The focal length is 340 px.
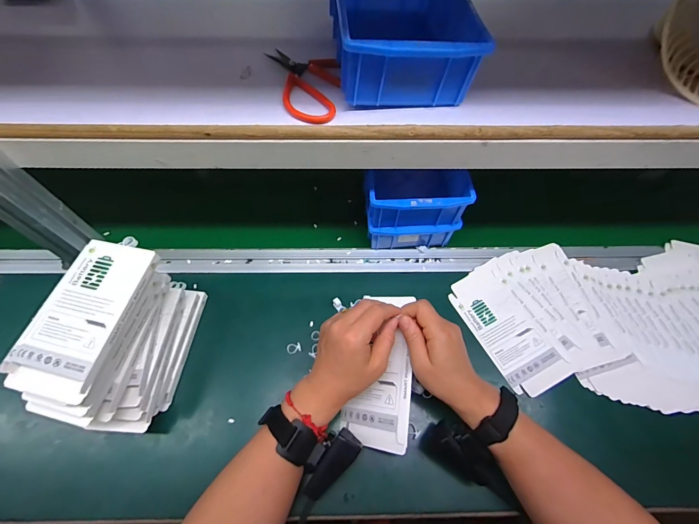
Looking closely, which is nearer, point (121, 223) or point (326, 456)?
point (326, 456)

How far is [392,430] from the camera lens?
374 mm

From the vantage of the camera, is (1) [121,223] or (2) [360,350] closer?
(2) [360,350]

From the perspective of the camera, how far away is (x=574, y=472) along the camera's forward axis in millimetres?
337

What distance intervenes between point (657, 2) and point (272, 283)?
21.05 inches

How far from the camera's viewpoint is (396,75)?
306mm

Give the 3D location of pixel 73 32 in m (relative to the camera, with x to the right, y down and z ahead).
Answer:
(-0.388, -0.322, 0.475)

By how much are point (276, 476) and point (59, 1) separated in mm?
653

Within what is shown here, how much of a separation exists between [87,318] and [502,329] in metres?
0.482

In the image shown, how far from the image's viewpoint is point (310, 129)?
1.092ft

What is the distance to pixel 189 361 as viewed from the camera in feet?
1.446

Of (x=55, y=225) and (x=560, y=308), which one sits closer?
(x=55, y=225)

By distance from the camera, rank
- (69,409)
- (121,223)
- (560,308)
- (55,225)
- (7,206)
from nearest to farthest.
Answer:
(69,409) → (7,206) → (55,225) → (560,308) → (121,223)

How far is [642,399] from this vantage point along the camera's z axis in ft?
1.392

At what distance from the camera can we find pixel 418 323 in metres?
0.387

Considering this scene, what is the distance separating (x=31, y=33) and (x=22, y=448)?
52.6cm

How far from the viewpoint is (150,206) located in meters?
0.558

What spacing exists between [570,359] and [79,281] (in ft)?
1.890

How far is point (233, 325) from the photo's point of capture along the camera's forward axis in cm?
47.1

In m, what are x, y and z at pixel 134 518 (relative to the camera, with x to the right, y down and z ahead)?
(-0.229, 0.274, 0.361)

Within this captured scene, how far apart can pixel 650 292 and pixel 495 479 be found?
1.126 ft

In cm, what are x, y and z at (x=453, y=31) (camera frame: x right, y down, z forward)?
(10.9, -24.2, 35.4)

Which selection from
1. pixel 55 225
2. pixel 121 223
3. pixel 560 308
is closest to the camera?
pixel 55 225
